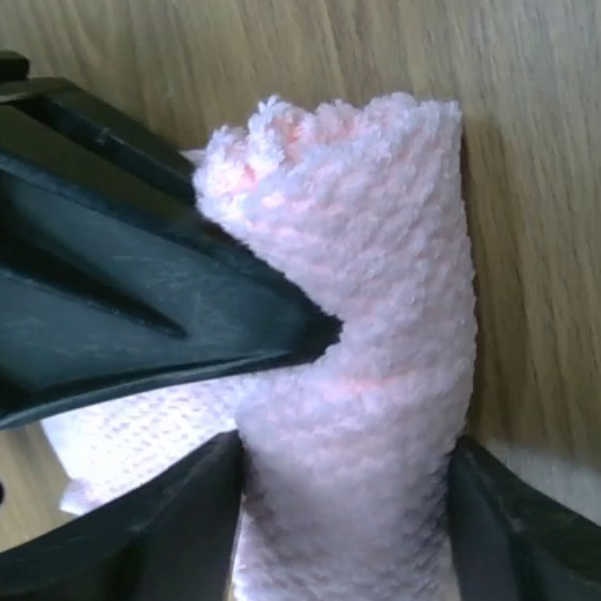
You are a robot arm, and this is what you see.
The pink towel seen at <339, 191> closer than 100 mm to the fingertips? yes
